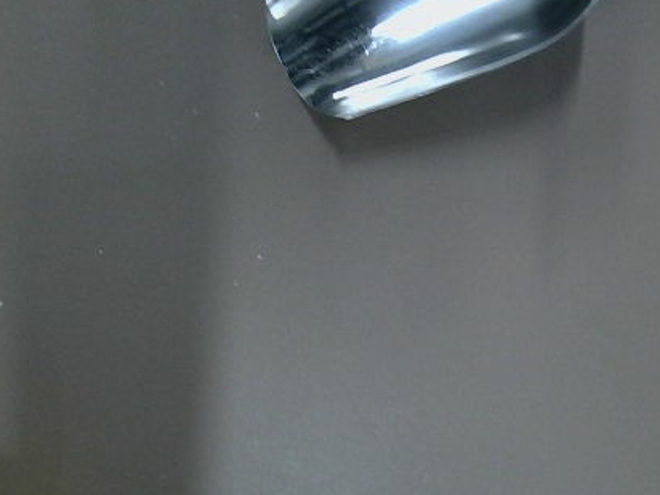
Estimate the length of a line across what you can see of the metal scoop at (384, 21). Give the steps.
True span: about 13.1 cm
Endpoints: (268, 21), (577, 21)
Span in the image = 577 - 268 = 309 px
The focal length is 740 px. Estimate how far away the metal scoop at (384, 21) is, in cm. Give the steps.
Depth = focal length * true span / span in the image = 740 * 13.1 / 309 = 31.4 cm
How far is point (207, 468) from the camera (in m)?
0.349
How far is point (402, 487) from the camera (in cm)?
35.3
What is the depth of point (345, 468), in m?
0.351
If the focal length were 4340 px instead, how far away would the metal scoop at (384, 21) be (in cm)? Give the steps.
Depth = focal length * true span / span in the image = 4340 * 13.1 / 309 = 184.0 cm
